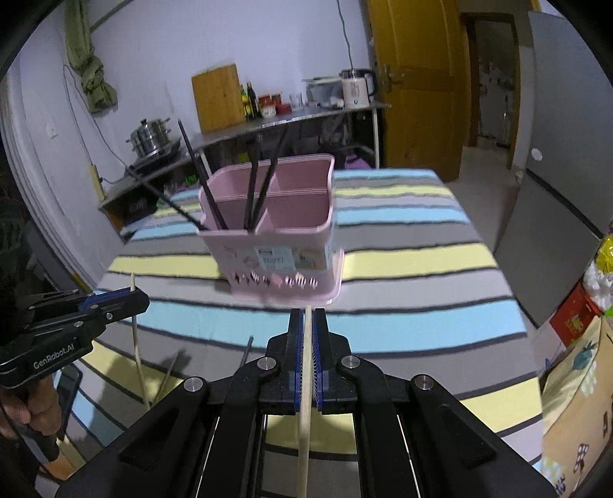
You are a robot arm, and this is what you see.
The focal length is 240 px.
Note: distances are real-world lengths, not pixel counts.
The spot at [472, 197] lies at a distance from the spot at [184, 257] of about 2039 mm.
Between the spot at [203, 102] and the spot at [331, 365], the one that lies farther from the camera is the spot at [203, 102].
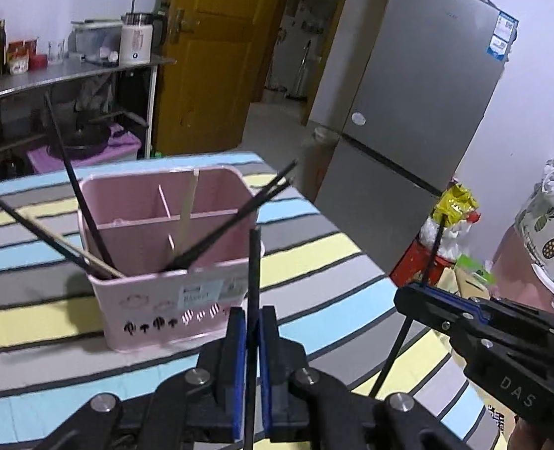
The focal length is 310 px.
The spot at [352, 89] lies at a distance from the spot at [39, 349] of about 3045 mm.
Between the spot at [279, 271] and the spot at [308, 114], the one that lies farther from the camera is the spot at [308, 114].
